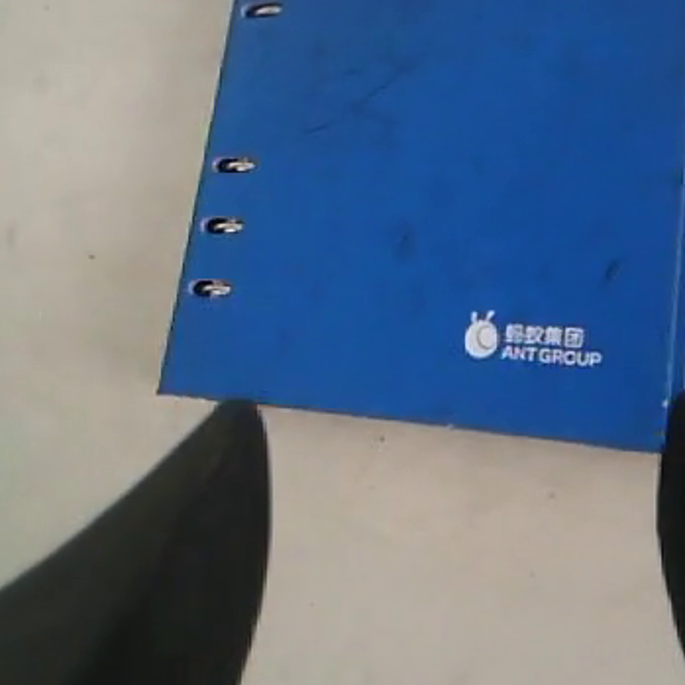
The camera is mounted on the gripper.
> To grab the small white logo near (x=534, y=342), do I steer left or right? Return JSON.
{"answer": "right"}
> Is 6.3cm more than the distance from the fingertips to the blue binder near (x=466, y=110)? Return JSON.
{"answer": false}
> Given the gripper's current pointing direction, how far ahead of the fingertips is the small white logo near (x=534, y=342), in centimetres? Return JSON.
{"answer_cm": 10.7}
